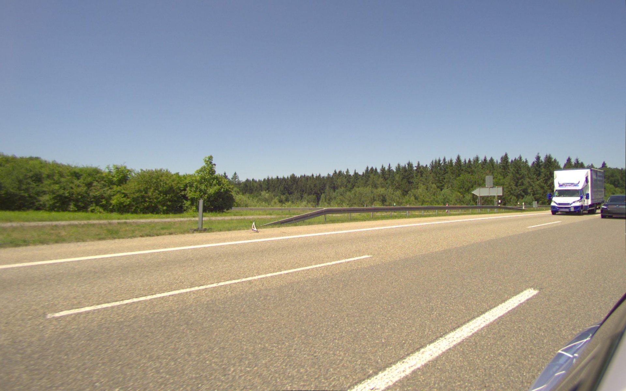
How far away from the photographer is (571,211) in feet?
87.0

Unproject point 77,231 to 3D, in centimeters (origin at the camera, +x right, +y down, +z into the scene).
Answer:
(-892, 148, 1248)

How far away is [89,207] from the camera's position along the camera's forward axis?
24920 millimetres

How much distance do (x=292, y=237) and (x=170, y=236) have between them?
427 centimetres

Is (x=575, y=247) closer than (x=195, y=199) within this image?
Yes

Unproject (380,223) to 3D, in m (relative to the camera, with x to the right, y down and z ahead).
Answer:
(3.57, 1.55, 16.24)

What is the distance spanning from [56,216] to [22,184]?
22.7ft

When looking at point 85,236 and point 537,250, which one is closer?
point 537,250

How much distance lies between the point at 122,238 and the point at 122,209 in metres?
17.7

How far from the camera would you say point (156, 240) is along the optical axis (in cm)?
1018

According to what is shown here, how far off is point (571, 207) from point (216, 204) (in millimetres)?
28729

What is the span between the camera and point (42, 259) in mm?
7175

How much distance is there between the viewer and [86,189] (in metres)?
25.3

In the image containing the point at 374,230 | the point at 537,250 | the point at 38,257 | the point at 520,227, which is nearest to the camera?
the point at 38,257

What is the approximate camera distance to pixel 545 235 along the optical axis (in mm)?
11966

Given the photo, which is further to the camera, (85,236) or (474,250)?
(85,236)

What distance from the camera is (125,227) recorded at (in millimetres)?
13729

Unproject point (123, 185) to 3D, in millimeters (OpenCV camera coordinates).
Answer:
(-14572, -492, 25439)

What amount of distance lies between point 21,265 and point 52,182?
22.9 metres

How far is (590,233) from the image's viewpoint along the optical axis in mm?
12542

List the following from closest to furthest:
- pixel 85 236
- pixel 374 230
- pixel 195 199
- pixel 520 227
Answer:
pixel 85 236 → pixel 374 230 → pixel 520 227 → pixel 195 199

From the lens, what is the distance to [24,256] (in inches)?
296

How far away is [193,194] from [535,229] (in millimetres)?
22215
